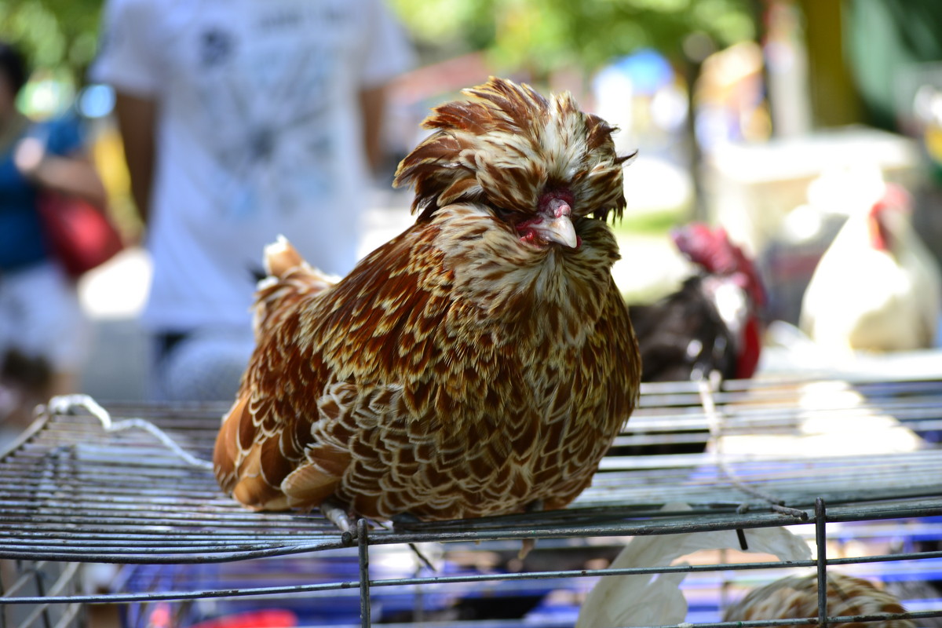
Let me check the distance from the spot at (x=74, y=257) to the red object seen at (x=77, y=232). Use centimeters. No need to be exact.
6 cm.
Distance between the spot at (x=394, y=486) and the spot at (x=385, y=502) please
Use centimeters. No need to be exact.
3 cm.
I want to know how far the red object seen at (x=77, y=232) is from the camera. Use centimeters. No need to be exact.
288 cm.
